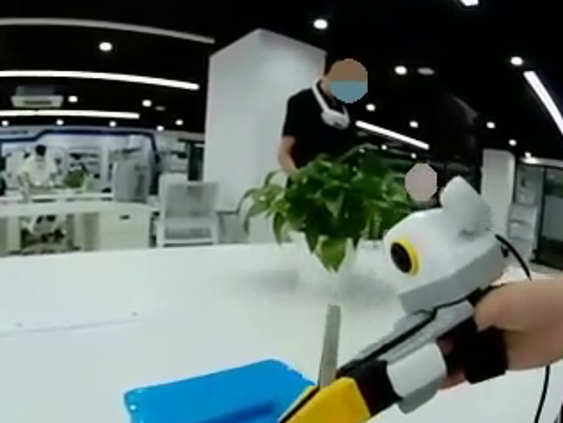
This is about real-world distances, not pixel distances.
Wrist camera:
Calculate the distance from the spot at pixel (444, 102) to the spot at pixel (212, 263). ~5.3ft
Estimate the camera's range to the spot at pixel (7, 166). ~14.5ft
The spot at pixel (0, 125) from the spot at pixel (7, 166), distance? ~2.4ft
